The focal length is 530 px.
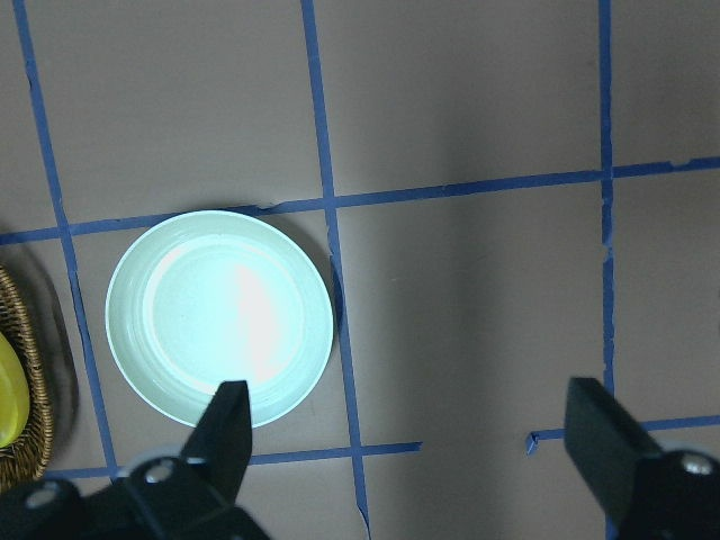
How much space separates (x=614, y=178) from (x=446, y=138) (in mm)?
148

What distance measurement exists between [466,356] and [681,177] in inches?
9.46

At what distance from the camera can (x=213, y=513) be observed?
8.0 centimetres

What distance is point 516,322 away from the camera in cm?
47.5

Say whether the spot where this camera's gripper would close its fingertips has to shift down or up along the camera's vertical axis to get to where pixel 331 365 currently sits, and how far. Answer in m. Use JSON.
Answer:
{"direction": "down", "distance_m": 0.052}

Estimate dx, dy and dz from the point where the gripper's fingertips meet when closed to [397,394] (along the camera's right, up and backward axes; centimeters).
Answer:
(1.5, -8.0, -33.1)

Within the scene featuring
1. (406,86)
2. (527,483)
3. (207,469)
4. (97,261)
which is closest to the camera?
(207,469)

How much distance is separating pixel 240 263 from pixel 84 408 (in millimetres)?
211

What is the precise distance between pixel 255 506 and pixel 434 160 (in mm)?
373

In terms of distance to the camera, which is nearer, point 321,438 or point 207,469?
point 207,469

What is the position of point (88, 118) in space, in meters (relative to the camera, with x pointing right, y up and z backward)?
(-0.239, 0.127, -0.446)

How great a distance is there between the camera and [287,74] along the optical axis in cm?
43.7

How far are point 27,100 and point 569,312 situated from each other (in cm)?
50.4

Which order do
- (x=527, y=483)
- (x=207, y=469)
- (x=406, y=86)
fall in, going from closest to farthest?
1. (x=207, y=469)
2. (x=406, y=86)
3. (x=527, y=483)

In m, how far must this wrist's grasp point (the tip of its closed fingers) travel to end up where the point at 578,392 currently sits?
0.05

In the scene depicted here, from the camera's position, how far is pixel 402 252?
0.46 meters

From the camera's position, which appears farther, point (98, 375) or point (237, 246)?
point (98, 375)

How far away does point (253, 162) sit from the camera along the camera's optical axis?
0.45m

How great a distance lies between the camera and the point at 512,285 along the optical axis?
0.47m

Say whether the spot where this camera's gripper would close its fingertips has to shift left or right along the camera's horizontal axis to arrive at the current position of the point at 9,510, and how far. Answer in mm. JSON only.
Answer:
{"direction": "left", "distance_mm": 73}

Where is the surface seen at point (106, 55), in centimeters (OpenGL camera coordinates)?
(-21.8, 17.6, -43.6)

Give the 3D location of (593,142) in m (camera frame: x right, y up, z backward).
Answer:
(0.189, 0.106, -0.443)

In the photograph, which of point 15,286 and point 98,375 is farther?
point 98,375

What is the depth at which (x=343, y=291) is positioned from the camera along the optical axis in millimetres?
472

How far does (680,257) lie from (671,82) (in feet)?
0.49

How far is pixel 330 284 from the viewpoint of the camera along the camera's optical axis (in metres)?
0.47

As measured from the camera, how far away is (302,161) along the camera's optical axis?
450 millimetres
